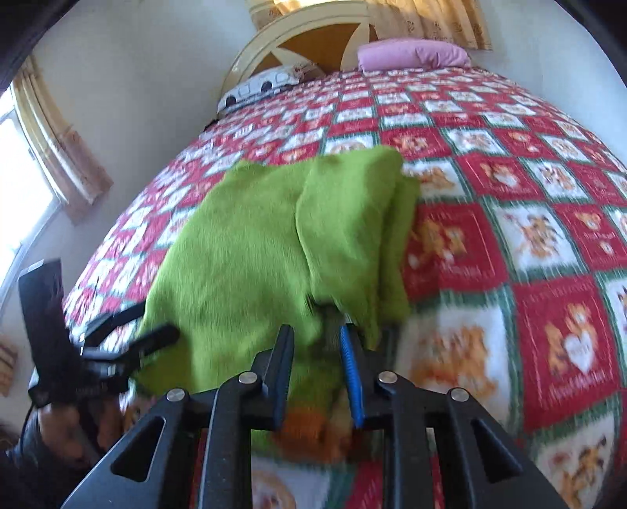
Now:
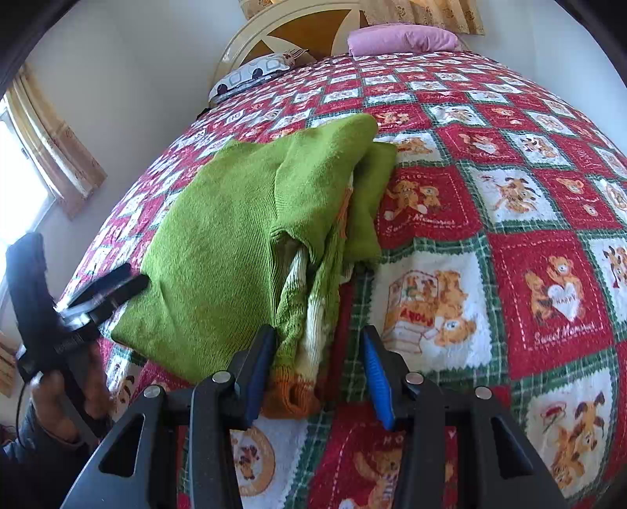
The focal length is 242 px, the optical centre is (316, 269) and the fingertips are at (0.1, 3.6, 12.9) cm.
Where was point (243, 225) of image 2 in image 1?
[263, 266]
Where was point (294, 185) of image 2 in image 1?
[320, 226]
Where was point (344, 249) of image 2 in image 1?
[377, 308]
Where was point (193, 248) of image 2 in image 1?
[209, 288]
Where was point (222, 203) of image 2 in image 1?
[236, 235]
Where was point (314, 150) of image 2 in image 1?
[337, 184]
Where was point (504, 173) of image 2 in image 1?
[526, 210]
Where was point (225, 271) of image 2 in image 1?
[246, 318]
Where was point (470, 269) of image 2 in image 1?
[495, 326]
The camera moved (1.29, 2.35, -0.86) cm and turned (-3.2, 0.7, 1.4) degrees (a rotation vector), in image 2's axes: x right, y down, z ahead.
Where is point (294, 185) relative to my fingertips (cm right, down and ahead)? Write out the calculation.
In image 1: (320, 226)
Lens distortion: too large to triangulate
Depth ≈ 15.1 cm
Right of the camera ≈ -1.4 cm
Down from the camera ≈ -5.5 cm
From the fingertips = (right, down, depth) − fingertips = (-1.4, -5.5, 15.1) − (0.1, 3.6, 12.9) = (-1.5, -9.1, 2.2) cm
Between the fingers? no
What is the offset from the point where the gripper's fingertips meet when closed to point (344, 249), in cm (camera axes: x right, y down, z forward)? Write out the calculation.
In image 1: (377, 308)
Lens distortion: small
With the camera's turn undone = (377, 308) rotated by (3.2, -0.7, -1.4) degrees = (374, 293)
Shift in y = 293 − 249 = 44 px
Pixels from centre = 293 − 269 = 24 px
Depth = (focal length × move down − pixels from centre × move ahead) / shift = (242 × 2.35 − 24 × (-0.86)) / 44 = (568.7 − (-20.64)) / 44 = 589.34 / 44 = 13.4 cm
Right of the camera = (x − centre x) × depth / focal length = (344 − 316) × 13.4 / 242 = 1.6 cm
Down from the camera = (y − centre y) × depth / focal length = (249 − 269) × 13.4 / 242 = -1.1 cm
From the fingertips = (right, down, depth) − fingertips = (1.6, -1.1, 13.4) − (0.1, 3.6, 12.9) = (1.5, -4.7, 0.5) cm
Between the fingers? no
